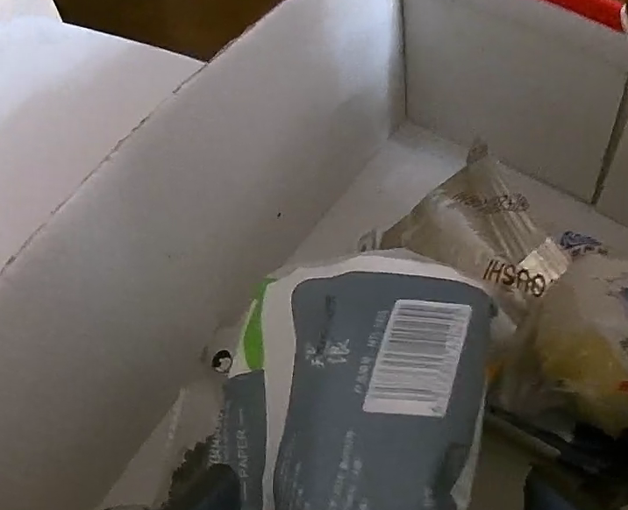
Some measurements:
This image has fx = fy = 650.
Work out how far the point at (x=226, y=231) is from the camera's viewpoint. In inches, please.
9 inches
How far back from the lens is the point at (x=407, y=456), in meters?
0.12 meters
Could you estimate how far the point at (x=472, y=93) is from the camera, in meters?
0.26 meters
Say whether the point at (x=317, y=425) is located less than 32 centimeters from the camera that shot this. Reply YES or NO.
YES
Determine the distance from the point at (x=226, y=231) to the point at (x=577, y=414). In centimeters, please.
13 centimeters
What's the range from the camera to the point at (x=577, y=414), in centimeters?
18 centimeters
